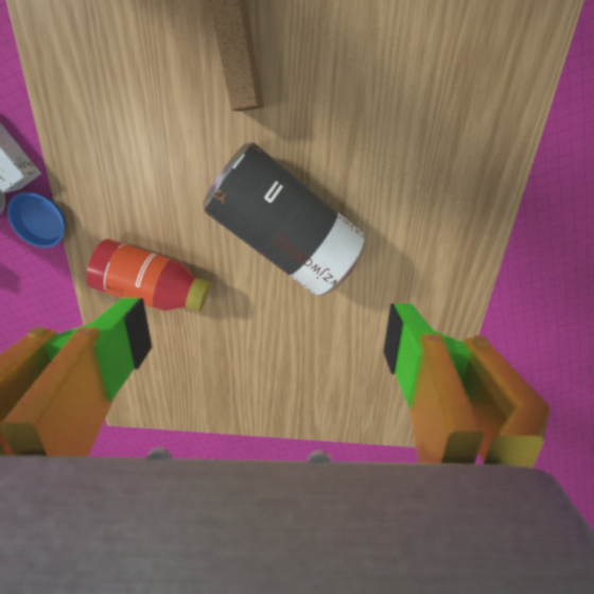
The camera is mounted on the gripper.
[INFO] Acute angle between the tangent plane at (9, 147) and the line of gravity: 1°
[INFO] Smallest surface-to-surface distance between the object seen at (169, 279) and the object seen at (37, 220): 4.2 centimeters
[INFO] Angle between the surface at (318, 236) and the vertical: 63°
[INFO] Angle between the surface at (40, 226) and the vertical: 90°
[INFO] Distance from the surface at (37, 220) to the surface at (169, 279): 14.4 centimeters
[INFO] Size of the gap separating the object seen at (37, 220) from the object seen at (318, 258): 14.1 centimeters
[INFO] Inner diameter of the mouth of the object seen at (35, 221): 4.6 centimeters
